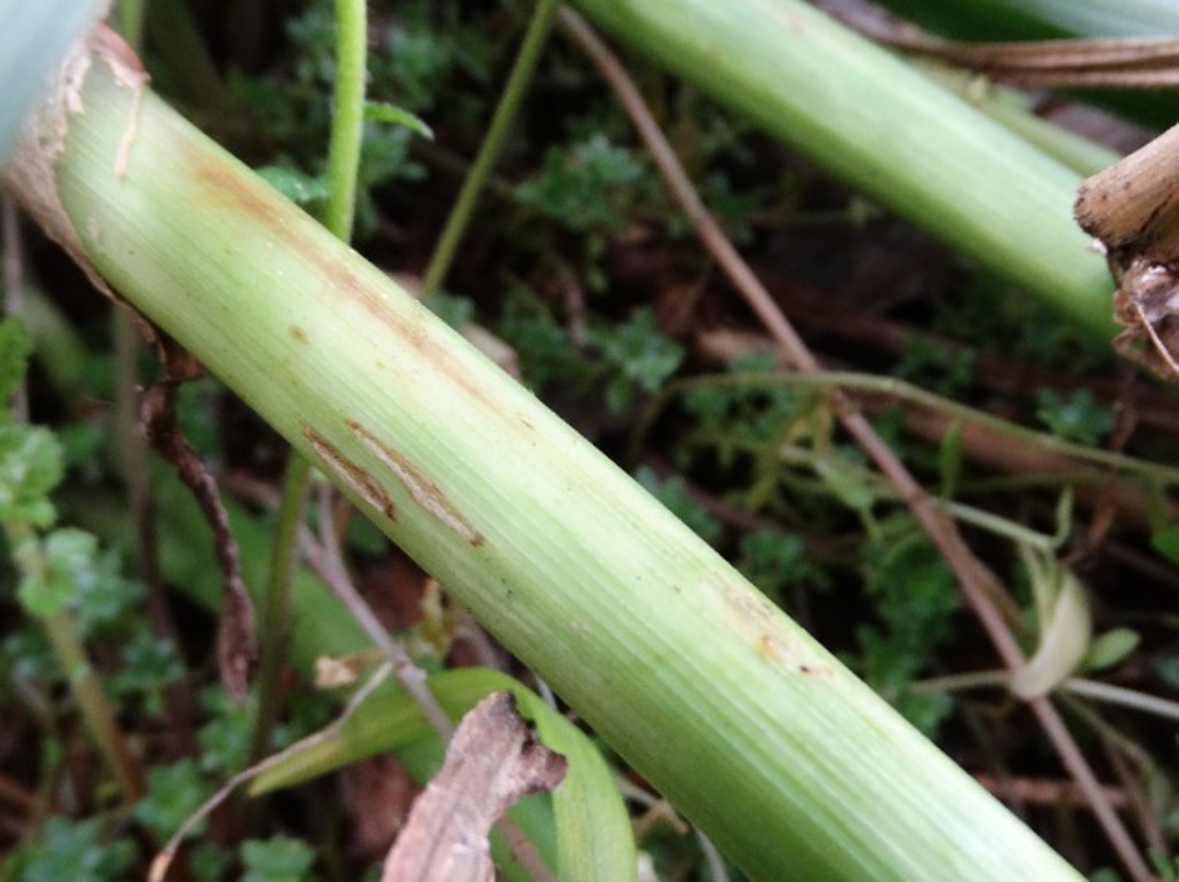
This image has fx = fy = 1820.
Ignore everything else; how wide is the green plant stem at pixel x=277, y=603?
0.3cm.

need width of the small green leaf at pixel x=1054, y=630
0.7cm.

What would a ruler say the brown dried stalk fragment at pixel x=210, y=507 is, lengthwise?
4.5cm.

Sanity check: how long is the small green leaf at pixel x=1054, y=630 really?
1.9cm.

